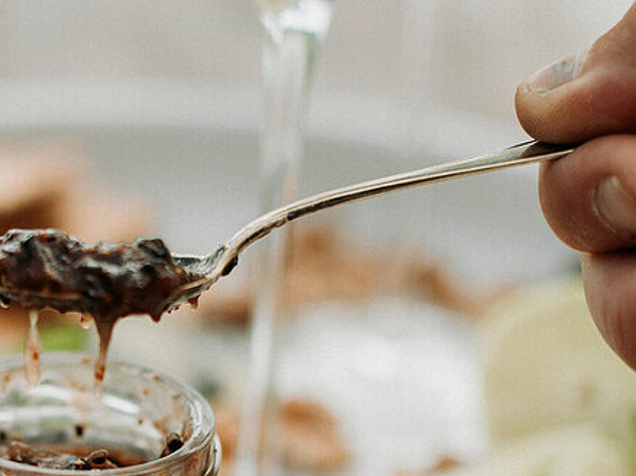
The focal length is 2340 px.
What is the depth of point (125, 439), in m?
0.422
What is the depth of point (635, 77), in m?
0.376
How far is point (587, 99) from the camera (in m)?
0.381
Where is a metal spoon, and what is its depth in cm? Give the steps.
Location: (228, 255)
Edges: (3, 297), (572, 149)
Span in pixels = sqrt((572 - 3)**2 + (297 - 149)**2) = 588 px
True span ~ 9.6 cm
Distance from the camera = focal length * true span / span in pixels = 2340 * 9.6 / 588 = 38.2 cm
